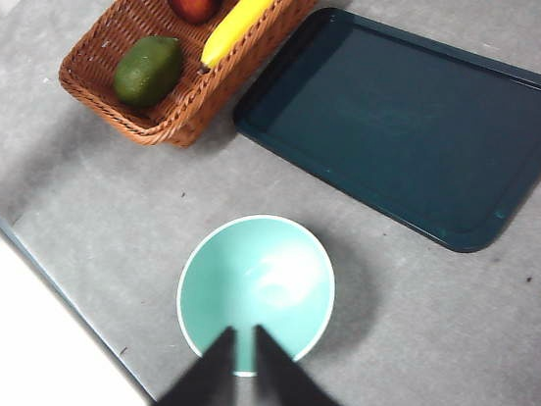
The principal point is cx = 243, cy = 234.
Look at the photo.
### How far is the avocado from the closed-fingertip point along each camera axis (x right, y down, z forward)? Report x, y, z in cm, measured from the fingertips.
-9.9, -20.1, 34.3

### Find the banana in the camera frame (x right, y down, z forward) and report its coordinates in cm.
-1.7, -18.8, 42.9

